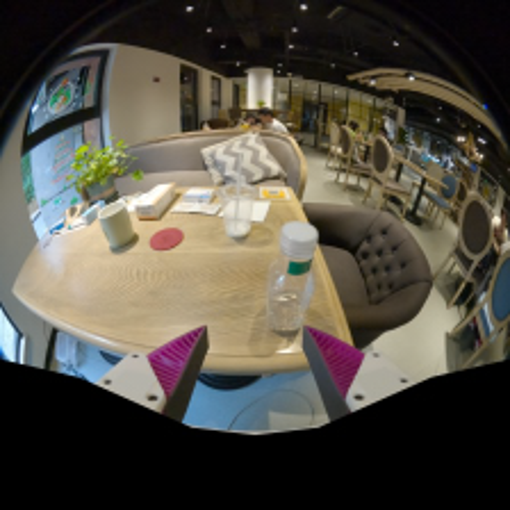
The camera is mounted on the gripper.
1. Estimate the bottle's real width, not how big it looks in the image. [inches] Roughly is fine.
2
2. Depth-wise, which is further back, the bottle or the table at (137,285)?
table
